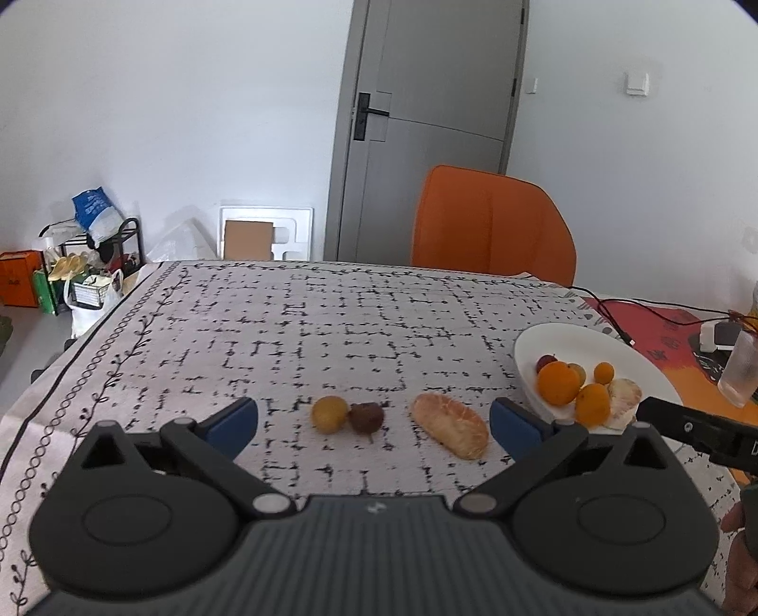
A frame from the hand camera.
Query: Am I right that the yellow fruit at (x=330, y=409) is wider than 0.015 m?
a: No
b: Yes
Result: b
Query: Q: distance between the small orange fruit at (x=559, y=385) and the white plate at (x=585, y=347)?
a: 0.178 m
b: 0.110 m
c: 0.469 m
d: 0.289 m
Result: b
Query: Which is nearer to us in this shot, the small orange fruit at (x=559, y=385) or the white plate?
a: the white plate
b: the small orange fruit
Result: b
